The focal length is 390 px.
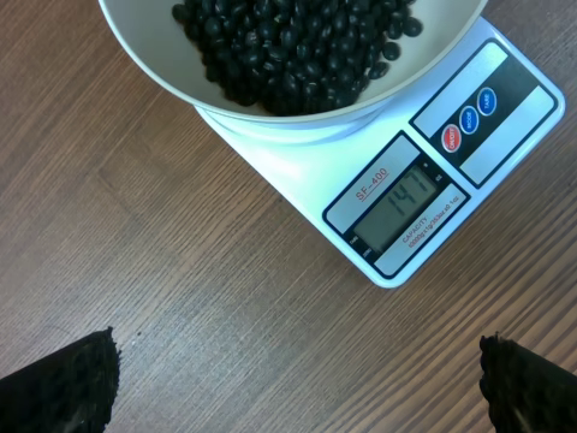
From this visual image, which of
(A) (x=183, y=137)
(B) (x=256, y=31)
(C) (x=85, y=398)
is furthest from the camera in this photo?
(A) (x=183, y=137)

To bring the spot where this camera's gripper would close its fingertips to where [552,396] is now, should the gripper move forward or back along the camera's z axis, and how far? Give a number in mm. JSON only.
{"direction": "back", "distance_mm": 25}

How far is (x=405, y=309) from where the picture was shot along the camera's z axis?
0.235 metres

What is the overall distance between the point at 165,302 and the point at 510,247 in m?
0.219

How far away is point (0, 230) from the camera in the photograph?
0.280 m

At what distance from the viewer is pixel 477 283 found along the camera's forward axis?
0.754ft

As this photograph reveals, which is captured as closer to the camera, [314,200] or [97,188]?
[314,200]

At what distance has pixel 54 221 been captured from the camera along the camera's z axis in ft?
0.897

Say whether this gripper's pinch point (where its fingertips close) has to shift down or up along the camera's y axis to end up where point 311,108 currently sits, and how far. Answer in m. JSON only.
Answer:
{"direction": "up", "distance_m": 0.089}

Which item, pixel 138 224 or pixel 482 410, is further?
pixel 138 224

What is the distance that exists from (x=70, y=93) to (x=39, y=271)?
12.4 centimetres

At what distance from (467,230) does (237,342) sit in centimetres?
15.9

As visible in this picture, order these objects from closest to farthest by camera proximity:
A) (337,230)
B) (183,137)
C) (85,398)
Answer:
(85,398)
(337,230)
(183,137)

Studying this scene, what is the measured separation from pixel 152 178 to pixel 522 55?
23.8 centimetres

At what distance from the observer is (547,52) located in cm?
23.0

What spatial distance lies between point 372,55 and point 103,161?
0.188 m

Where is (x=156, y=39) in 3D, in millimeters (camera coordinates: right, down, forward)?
(-63, -85, 189)

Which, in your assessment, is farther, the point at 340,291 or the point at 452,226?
the point at 340,291

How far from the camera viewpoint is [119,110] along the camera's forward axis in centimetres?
27.1

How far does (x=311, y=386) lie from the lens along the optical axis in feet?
0.792

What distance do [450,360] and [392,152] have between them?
13.0cm

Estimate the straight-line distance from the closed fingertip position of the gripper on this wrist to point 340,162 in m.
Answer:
0.144

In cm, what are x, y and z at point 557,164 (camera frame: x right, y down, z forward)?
(16.3, -3.2, 22.6)

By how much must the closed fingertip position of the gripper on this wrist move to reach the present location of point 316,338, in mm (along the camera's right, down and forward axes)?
(14, 42, 147)

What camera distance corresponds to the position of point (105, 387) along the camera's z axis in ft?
0.304

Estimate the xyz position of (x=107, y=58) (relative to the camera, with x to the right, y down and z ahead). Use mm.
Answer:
(-124, -109, 274)

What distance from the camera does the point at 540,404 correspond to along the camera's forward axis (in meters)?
0.073
